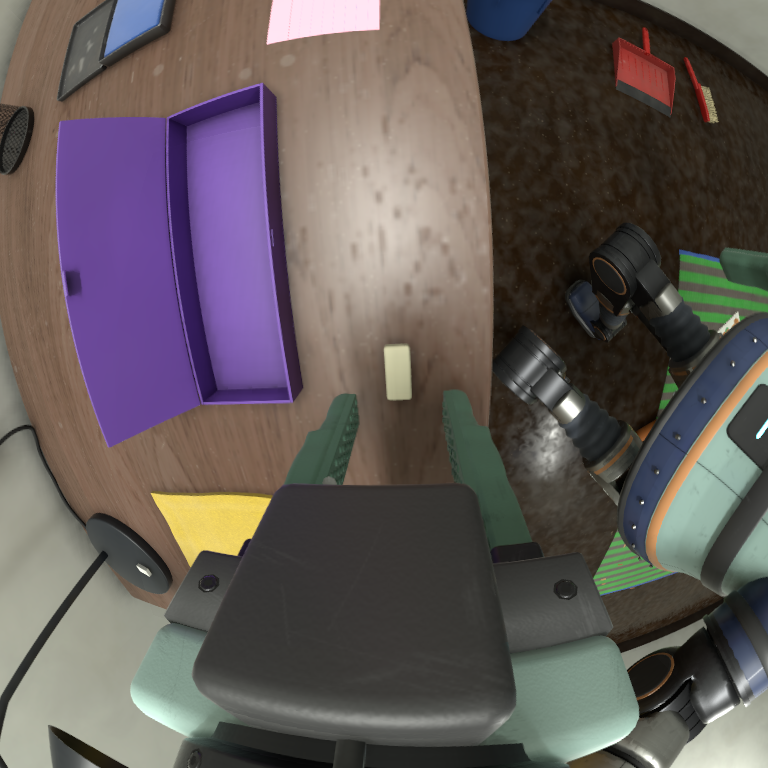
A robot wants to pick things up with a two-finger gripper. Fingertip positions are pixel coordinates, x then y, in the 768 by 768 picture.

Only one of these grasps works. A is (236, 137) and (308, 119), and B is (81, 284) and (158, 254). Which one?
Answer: B

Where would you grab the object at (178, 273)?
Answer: [[245, 247], [319, 234]]

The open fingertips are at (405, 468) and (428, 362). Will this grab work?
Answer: No

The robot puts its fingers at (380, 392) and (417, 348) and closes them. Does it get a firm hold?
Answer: No

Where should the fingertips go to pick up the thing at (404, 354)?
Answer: [[368, 372], [428, 368]]

